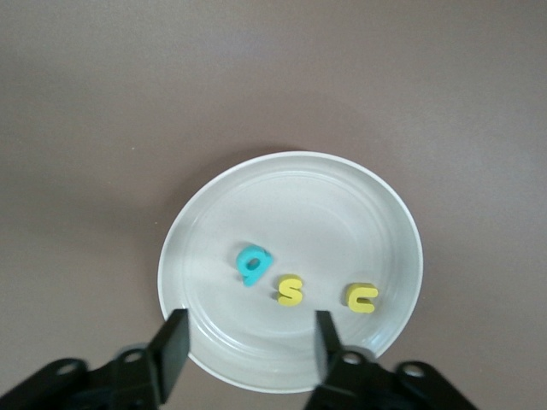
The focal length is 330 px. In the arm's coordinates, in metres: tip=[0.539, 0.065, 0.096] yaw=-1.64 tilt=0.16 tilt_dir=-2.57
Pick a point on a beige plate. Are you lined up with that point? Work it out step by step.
Beige plate: at (282, 183)
Going straight down, the gripper lands at: (248, 257)
Error right in the picture ~ 0.027 m
Error up in the picture ~ 0.055 m
Picture right, in the arm's axes = (cos(yaw), sin(yaw)) = (cos(-1.64), sin(-1.64)) = (-0.069, -0.998)
Picture up, in the arm's axes = (-sin(yaw), cos(yaw)) = (0.998, -0.069)
Move = error right * picture right + error up * picture up = 0.027 * (-0.069, -0.998) + 0.055 * (0.998, -0.069) = (0.053, -0.031) m
New position = tip + move = (0.539, 0.065) + (0.053, -0.031) = (0.592, 0.034) m
Distance to move = sqrt(0.053**2 + (-0.031)**2) = 0.061 m
Lined up (within 0.02 m)? 0.061 >= 0.02, so no
